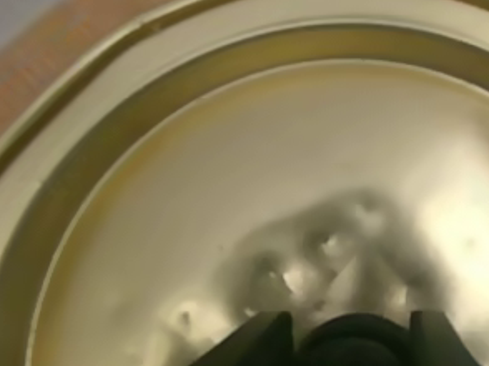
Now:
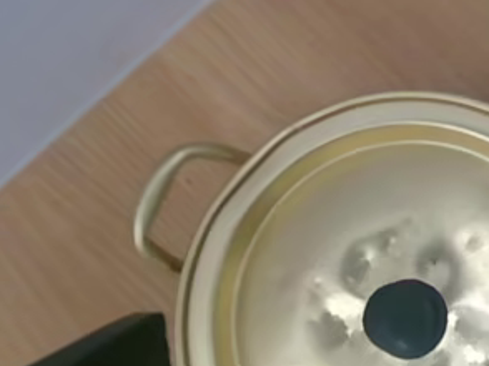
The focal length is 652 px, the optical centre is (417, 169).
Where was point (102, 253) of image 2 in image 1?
hidden
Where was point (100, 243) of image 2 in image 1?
hidden
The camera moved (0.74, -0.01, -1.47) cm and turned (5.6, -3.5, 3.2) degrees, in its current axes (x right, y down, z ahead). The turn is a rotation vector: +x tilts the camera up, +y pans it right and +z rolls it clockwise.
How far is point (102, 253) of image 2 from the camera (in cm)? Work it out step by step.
In image 1: hidden, so can't triangulate
Depth ≈ 33.1 cm
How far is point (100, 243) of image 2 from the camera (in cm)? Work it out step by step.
In image 1: hidden, so can't triangulate
Depth ≈ 33.2 cm
